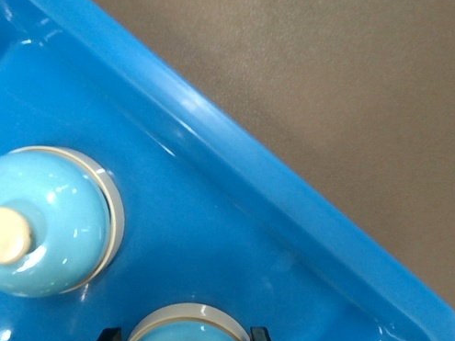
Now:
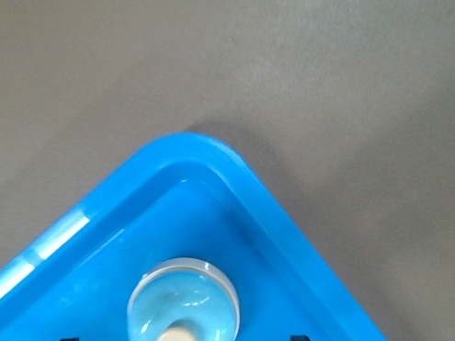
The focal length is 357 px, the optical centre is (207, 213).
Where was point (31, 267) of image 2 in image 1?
out of view
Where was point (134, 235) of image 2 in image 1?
out of view
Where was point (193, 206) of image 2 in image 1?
[35, 77]
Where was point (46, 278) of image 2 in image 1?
out of view
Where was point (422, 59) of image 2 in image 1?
out of view
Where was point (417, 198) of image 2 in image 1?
[318, 8]
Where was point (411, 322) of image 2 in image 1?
[351, 177]
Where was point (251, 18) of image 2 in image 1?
out of view
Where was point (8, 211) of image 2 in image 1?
out of view
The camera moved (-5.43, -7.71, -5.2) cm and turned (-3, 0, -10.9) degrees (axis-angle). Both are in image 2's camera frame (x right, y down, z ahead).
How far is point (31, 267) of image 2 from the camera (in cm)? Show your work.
In image 1: out of view, so can't triangulate
Estimated depth ~ 18.1 cm
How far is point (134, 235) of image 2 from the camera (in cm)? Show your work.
In image 1: out of view, so can't triangulate
Estimated depth ~ 20.8 cm
